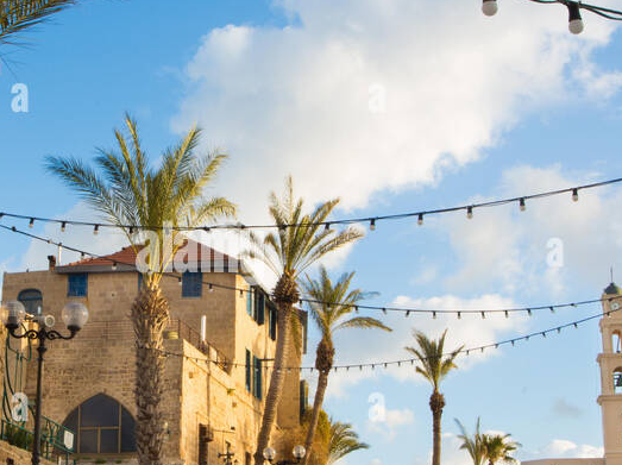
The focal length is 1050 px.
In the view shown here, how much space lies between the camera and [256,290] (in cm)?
4285

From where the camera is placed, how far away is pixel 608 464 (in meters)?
34.9

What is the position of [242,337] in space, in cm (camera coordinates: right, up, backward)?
(-272, -410, -4066)

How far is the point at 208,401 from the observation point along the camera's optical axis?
34882 mm

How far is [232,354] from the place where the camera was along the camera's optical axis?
39297 mm

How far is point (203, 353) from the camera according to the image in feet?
115

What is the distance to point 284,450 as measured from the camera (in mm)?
44446

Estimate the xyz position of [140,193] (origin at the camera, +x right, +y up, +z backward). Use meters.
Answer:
(-3.66, 0.84, -22.31)

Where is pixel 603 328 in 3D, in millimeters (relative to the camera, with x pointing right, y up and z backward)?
(10117, -3421, -37676)

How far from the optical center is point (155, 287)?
72.7ft

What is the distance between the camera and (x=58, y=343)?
32262 millimetres

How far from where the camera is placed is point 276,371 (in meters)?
27.4
